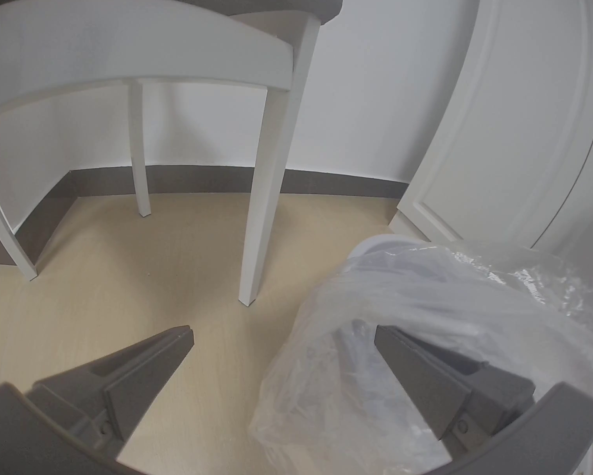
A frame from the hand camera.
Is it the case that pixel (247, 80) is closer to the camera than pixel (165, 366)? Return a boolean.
false
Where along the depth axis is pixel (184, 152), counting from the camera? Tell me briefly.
Roughly 49.4 centimeters.
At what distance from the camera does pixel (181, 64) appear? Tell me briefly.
About 6.7 centimeters.
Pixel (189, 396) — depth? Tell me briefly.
Looks like 22.5 centimeters.
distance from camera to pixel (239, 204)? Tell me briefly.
Maybe 59.6 centimeters.
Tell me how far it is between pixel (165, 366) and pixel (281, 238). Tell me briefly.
47.2 centimeters
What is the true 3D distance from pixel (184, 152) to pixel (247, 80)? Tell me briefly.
Close to 50.1 centimeters.
